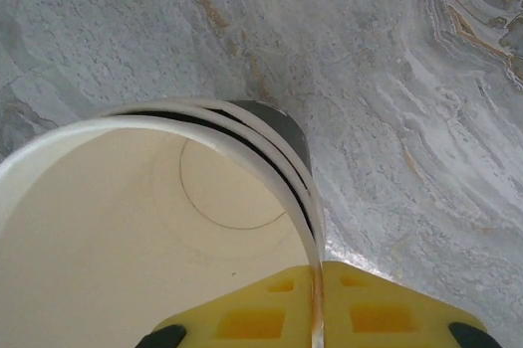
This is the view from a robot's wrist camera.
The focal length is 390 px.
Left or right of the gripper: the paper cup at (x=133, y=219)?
Left.
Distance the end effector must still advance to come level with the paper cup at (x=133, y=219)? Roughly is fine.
0.04 m.
